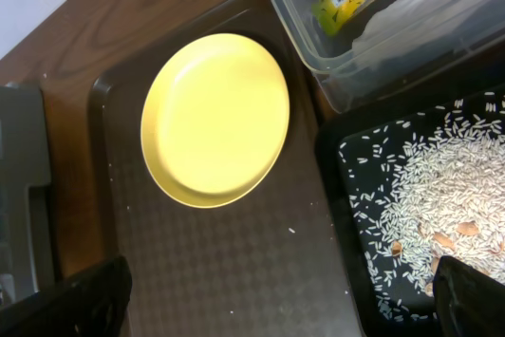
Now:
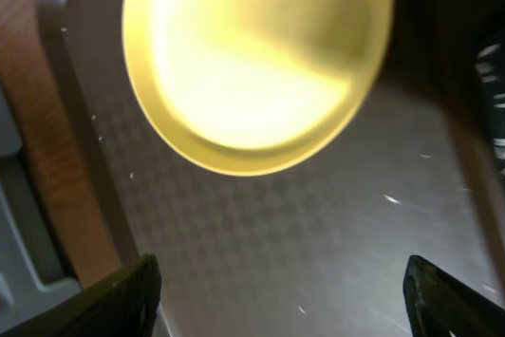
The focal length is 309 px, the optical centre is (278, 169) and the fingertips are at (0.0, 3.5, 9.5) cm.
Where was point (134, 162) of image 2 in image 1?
[132, 199]
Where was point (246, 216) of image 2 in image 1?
[202, 239]
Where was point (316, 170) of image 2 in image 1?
[249, 210]
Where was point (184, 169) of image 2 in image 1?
[166, 206]
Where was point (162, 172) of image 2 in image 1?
[150, 207]
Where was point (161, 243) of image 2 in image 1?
[140, 260]
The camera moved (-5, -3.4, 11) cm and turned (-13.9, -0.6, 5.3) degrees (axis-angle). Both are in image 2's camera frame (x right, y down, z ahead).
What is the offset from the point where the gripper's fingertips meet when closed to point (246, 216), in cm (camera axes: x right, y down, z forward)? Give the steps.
In image 1: (202, 239)
Lens distortion: small
Without the rotation = (202, 239) rotated by (13.9, 0.6, -5.3) degrees = (211, 169)
Shift in y = 169 - 216 = -47 px
Pixels from centre = 169 - 169 = 0 px
Depth = (focal length * move down - pixels from centre * move ahead) / shift = (309 * (-3.4) - 0 * 11) / (-47) = (-1050.6 - 0) / (-47) = -1050.6 / (-47) = 22.4 cm
Right of the camera = (x - centre x) * depth / focal length = (246 - 278) * 22.4 / 309 = -2.3 cm
Down from the camera = (y - centre y) * depth / focal length = (216 - 169) * 22.4 / 309 = 3.4 cm
Offset = (right, down, depth) - fingertips = (-2.3, 3.4, 22.4) - (0.0, 3.5, 9.5) = (-2.3, -0.1, 12.9) cm
Between the fingers? no
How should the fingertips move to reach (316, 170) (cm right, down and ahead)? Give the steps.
In image 1: (249, 210)
Lens distortion: small
Without the rotation = (249, 210) rotated by (13.9, 0.6, -5.3) degrees = (253, 137)
Shift in x = 253 - 316 = -63 px
Pixels from centre = 253 - 278 = -25 px
Depth = (focal length * move right - pixels from centre * move ahead) / shift = (309 * (-5) - (-25) * 11) / (-63) = (-1545 - (-275)) / (-63) = -1270 / (-63) = 20.2 cm
Right of the camera = (x - centre x) * depth / focal length = (316 - 278) * 20.2 / 309 = 2.5 cm
Down from the camera = (y - centre y) * depth / focal length = (170 - 169) * 20.2 / 309 = 0.1 cm
Offset = (right, down, depth) - fingertips = (2.5, 0.1, 20.2) - (0.0, 3.5, 9.5) = (2.5, -3.4, 10.7) cm
Between the fingers? no
